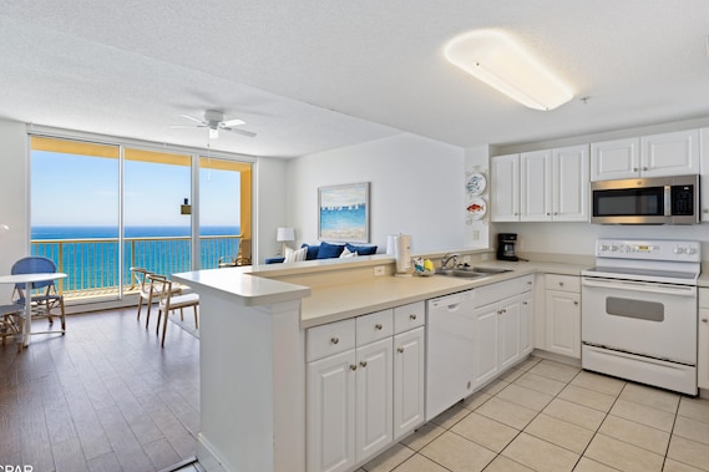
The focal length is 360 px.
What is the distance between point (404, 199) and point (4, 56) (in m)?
4.47

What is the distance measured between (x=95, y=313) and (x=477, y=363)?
525 centimetres

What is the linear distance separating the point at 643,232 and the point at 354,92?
295 cm

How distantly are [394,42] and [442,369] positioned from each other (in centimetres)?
192

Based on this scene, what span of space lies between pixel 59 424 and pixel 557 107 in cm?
411

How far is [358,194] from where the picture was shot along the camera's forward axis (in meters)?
5.99

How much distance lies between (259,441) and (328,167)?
547 centimetres

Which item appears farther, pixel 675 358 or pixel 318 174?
pixel 318 174

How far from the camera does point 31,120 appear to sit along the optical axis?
4.42m

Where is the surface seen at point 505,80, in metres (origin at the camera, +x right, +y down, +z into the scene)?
(0.89, -0.92, 2.14)

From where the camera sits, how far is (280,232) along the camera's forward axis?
7078 mm

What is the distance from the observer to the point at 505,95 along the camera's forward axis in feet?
8.27

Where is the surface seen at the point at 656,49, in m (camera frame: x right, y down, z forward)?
(1.56, -0.97, 1.91)

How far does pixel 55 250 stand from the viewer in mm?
5430

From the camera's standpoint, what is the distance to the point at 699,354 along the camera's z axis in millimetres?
2709

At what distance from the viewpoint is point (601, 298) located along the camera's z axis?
3.10 metres

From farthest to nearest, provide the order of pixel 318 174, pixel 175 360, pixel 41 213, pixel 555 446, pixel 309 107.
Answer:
1. pixel 318 174
2. pixel 41 213
3. pixel 309 107
4. pixel 175 360
5. pixel 555 446

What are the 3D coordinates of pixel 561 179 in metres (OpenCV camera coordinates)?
(1.98, -0.54, 3.51)

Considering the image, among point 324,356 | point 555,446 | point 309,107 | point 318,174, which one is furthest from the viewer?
point 318,174

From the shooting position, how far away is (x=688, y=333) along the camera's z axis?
2740mm

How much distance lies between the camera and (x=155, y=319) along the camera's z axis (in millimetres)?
4817

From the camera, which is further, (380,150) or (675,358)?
(380,150)
